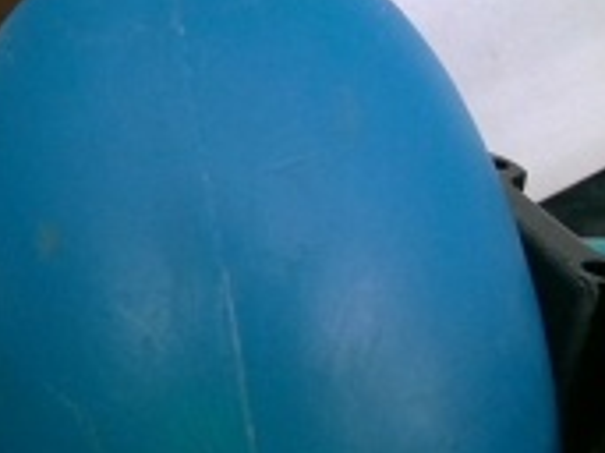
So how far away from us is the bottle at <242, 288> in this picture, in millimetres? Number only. 67
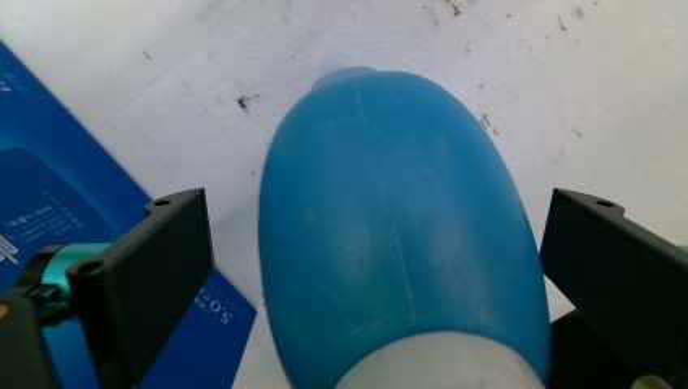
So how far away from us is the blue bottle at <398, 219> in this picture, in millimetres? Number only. 67
